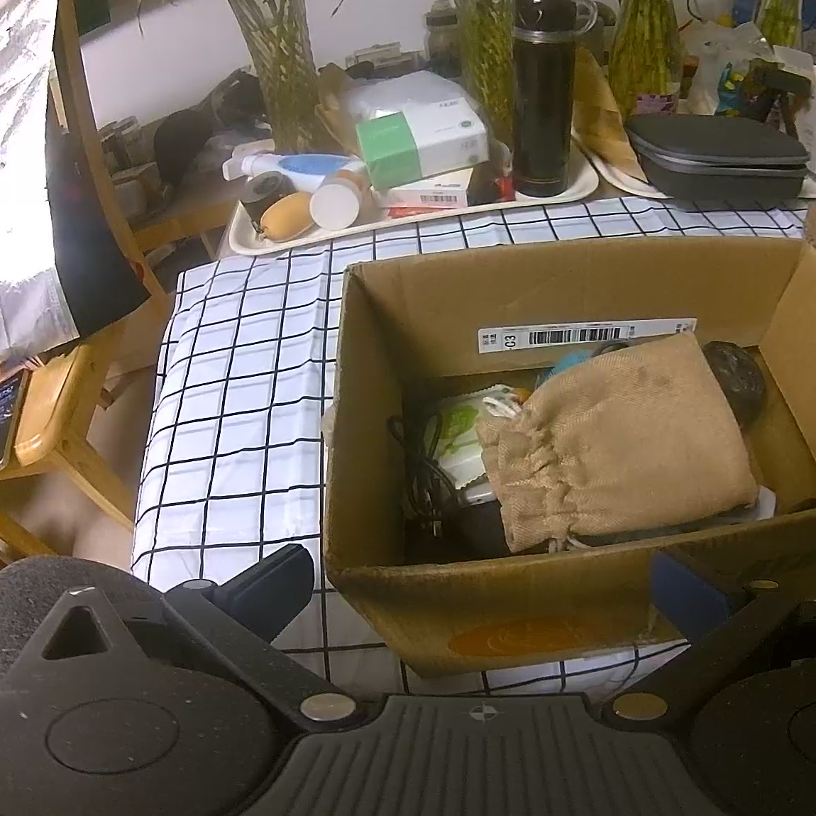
**What width must the gripper clear to close on the tan drawstring pouch?**
About 0.084 meters across.

**Estimate the real-world distance between the green-and-white packet at (x=461, y=432) and the open cardboard box at (x=558, y=289).**
It comes to 0.090 meters.

**Who is nearer to the camera, the wooden chair or the tan drawstring pouch?**
Looks like the tan drawstring pouch.

**Taking depth into account, what's the distance between the wooden chair at (x=39, y=424) and the tan drawstring pouch at (x=619, y=440)?**
About 0.610 meters, straight-line.

